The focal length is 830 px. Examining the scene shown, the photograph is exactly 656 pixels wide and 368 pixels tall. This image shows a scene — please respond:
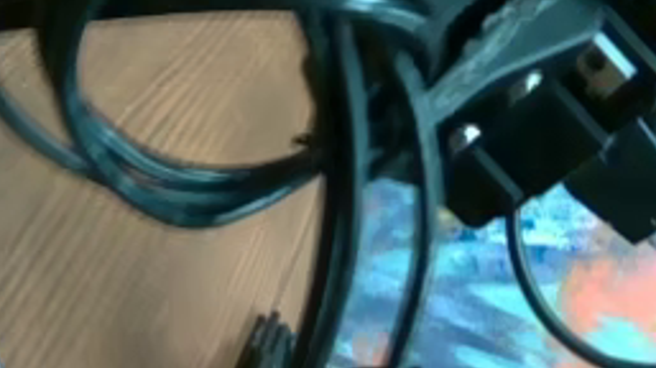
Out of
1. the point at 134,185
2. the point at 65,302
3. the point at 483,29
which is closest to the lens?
the point at 134,185

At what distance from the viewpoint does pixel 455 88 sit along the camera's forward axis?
17.2 cm

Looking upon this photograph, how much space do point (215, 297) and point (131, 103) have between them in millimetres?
161

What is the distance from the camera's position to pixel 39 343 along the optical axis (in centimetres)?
48.0

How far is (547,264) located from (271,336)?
54.7cm

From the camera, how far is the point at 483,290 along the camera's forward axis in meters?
1.15

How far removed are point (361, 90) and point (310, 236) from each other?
661 mm

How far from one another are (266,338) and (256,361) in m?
0.03

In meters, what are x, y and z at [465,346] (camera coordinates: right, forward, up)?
(0.202, 1.209, -0.238)

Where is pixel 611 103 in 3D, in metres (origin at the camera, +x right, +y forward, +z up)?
(0.078, 0.228, 0.022)

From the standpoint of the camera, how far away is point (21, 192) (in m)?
0.50

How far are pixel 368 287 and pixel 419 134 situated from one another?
3.407 ft

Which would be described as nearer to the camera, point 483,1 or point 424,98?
point 424,98

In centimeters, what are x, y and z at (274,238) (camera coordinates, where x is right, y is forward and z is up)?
(-4.8, 74.8, -5.0)

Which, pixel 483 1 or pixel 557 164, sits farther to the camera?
pixel 557 164

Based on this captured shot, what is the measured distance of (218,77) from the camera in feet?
2.44

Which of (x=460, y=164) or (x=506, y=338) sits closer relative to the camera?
(x=460, y=164)

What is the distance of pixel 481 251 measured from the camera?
44.19 inches

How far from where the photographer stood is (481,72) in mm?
178

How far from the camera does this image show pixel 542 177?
0.779 ft

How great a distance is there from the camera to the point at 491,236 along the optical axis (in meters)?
1.11

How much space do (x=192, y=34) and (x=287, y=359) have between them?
0.953 feet

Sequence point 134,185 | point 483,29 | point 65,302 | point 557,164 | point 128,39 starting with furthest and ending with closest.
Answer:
point 128,39 → point 65,302 → point 557,164 → point 483,29 → point 134,185
